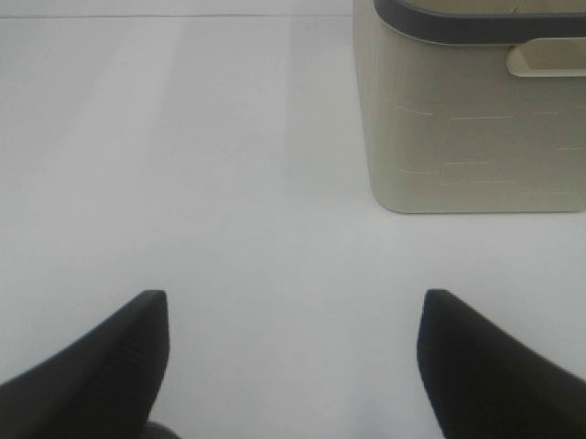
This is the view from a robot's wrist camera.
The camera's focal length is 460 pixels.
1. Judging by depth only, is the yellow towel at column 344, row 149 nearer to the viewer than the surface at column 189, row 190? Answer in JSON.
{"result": null}
